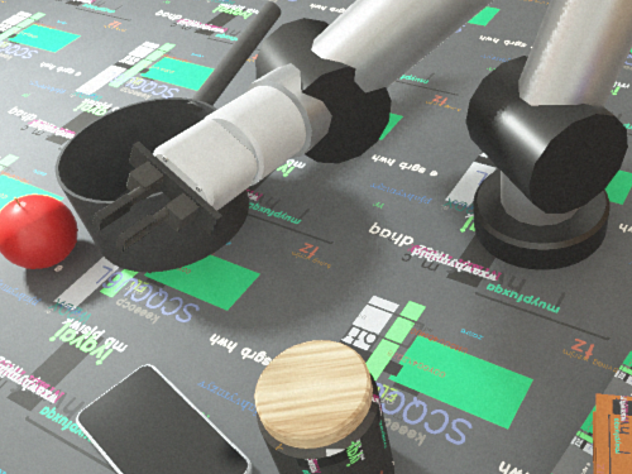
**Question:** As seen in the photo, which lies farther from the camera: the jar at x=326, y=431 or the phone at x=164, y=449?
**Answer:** Of the jar at x=326, y=431 and the phone at x=164, y=449, the one sitting further away is the phone.

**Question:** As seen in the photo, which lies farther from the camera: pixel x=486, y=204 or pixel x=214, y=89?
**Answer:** Of pixel x=486, y=204 and pixel x=214, y=89, the one sitting further away is pixel x=214, y=89.

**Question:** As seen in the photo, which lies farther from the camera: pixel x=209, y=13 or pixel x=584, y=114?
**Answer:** Of pixel x=209, y=13 and pixel x=584, y=114, the one sitting further away is pixel x=209, y=13.

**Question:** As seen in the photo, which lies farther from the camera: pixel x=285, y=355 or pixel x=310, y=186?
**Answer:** Of pixel x=285, y=355 and pixel x=310, y=186, the one sitting further away is pixel x=310, y=186.

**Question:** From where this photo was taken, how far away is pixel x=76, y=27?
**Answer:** The estimated depth of pixel x=76, y=27 from the camera is 1186 mm.

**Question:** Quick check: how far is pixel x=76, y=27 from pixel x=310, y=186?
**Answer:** A string stretched from pixel x=76, y=27 to pixel x=310, y=186 would measure 594 mm.

